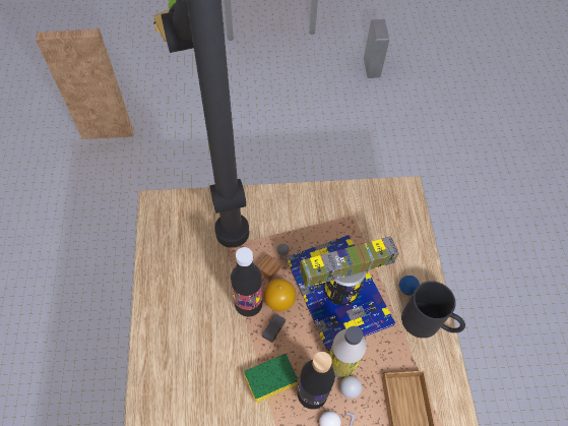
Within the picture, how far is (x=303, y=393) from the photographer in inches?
38.55

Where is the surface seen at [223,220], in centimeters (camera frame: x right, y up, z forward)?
(-13.0, -1.5, 115.7)

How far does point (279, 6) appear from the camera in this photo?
2.671 metres

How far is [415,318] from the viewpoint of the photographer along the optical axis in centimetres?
107.3

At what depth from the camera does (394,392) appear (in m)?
1.063

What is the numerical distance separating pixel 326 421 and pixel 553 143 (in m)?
1.750

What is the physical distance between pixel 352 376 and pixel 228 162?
18.69 inches

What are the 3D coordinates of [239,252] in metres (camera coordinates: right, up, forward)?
(-0.080, -0.071, 0.960)

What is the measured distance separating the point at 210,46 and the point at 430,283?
0.624 m

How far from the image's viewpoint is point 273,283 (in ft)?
3.674

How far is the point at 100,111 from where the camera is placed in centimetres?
209.6

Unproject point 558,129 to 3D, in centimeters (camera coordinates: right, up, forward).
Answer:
(112.3, 33.9, 230.6)

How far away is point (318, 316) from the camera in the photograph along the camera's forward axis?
113.1cm

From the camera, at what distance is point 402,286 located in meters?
1.152

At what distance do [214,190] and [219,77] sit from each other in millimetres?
317

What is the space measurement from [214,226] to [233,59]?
145.8 centimetres

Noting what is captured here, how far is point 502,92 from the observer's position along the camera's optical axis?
2.409 m

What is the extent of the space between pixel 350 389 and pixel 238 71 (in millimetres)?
1745
